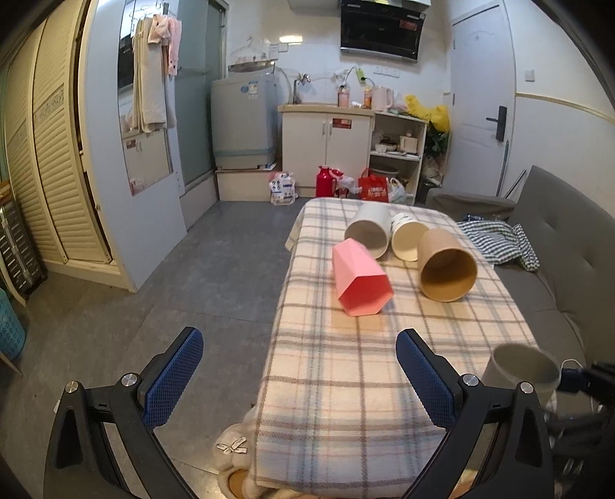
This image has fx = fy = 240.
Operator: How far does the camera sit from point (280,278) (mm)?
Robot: 1133
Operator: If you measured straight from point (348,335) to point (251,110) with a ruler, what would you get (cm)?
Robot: 178.1
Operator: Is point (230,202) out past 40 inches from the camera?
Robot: yes
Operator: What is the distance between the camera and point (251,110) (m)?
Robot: 1.481
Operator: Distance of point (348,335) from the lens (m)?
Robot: 0.255
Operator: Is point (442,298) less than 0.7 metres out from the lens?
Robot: yes
